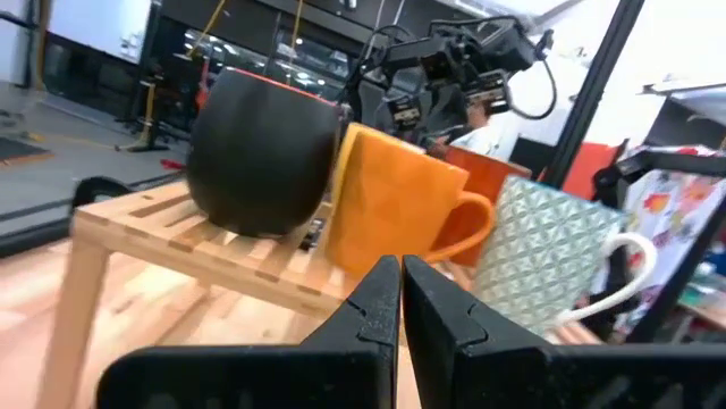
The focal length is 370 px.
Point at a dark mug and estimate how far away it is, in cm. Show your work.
Pixel: (261, 148)
Endpoints: (234, 232), (284, 84)
Span in the image = √((284 - 234)² + (232 - 84)²) = 156 px
Real span ≈ 10.8 cm
Depth = focal length × real span / span in the image = 370 × 10.8 / 156 = 25.6 cm
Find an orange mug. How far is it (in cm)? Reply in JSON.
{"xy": [396, 205], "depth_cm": 24.7}
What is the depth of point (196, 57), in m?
4.678
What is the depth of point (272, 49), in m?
4.586
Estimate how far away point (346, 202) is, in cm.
26.5
